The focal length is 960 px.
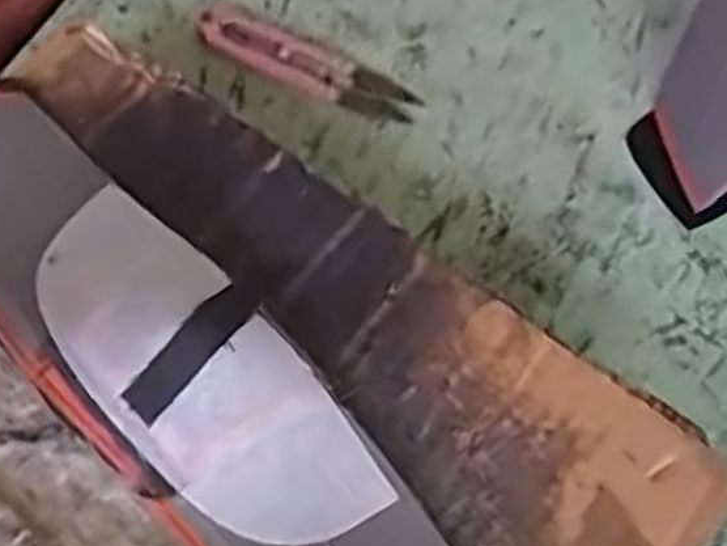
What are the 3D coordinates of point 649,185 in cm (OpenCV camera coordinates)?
(11.8, -3.5, 40.2)

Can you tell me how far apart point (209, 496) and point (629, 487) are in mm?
139

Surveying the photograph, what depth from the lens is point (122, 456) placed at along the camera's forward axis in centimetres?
29.7

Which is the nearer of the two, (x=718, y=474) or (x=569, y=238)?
(x=718, y=474)

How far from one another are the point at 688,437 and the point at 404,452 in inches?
3.82

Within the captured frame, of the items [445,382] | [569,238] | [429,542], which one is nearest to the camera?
[429,542]

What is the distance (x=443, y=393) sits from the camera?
0.330 metres

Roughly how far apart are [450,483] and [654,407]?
0.253 feet

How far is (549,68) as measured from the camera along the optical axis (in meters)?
0.429

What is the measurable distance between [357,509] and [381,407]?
3.8 centimetres

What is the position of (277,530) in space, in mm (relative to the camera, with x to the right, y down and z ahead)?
(-27, 82, 296)

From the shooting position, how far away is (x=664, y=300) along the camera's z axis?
1.266ft

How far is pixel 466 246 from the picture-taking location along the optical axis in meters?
0.391

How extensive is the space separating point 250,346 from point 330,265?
62 mm

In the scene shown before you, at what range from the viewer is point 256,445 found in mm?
298

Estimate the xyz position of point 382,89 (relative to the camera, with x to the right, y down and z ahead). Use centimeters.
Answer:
(0.8, -7.7, 41.9)

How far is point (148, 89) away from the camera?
37.9cm

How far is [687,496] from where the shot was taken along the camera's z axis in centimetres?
31.4

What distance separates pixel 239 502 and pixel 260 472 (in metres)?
0.011

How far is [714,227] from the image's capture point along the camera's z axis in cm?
40.0

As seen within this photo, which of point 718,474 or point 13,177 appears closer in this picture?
point 718,474

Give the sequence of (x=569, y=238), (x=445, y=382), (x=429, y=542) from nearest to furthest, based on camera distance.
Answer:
1. (x=429, y=542)
2. (x=445, y=382)
3. (x=569, y=238)
